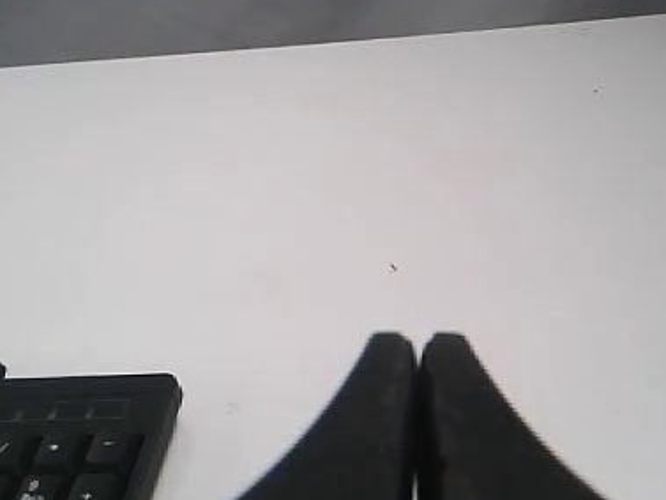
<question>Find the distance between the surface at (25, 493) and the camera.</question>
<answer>0.313 meters</answer>
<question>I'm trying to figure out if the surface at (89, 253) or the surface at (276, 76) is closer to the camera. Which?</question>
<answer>the surface at (89, 253)</answer>
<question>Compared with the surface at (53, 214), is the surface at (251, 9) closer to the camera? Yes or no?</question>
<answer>no</answer>
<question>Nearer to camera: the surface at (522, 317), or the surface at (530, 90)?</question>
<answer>the surface at (522, 317)</answer>
